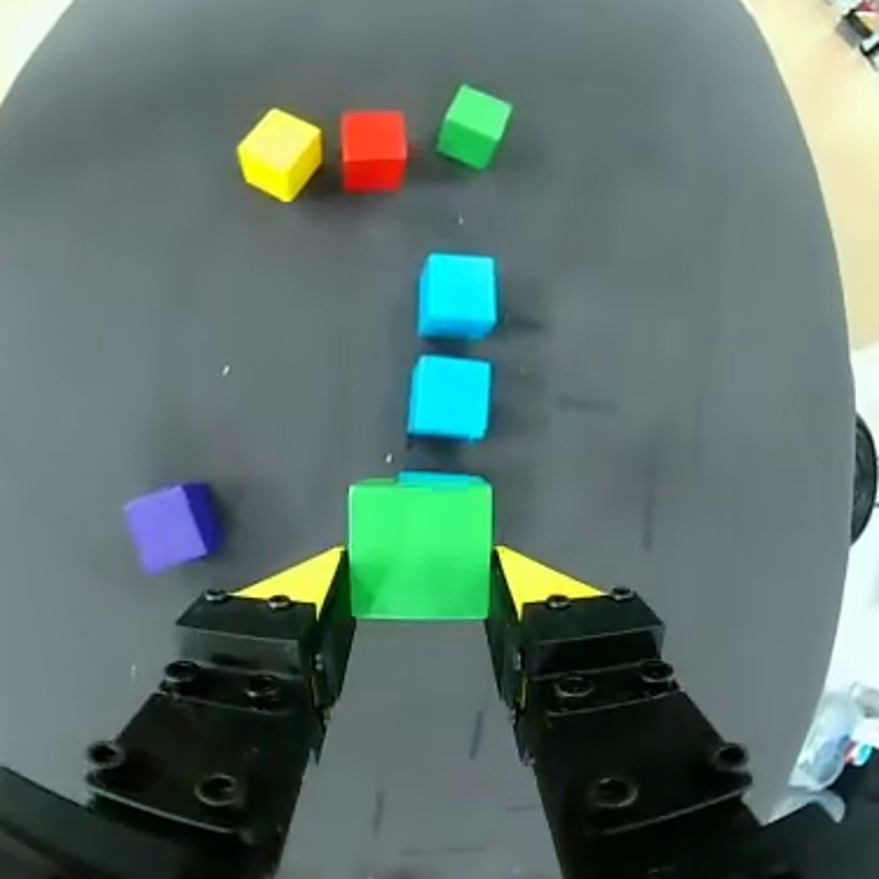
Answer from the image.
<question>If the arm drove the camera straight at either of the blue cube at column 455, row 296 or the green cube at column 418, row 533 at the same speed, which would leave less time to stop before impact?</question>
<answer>the green cube</answer>
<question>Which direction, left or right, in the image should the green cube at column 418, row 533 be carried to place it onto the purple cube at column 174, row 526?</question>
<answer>left</answer>
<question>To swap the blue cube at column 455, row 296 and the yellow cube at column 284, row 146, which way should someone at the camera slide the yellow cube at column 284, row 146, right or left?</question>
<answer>right</answer>
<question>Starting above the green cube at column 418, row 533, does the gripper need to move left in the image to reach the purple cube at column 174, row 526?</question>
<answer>yes</answer>
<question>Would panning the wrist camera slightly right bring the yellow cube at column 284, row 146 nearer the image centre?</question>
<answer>no</answer>
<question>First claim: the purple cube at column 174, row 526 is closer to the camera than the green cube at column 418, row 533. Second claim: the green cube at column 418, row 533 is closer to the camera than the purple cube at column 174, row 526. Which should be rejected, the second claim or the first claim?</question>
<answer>the first claim</answer>
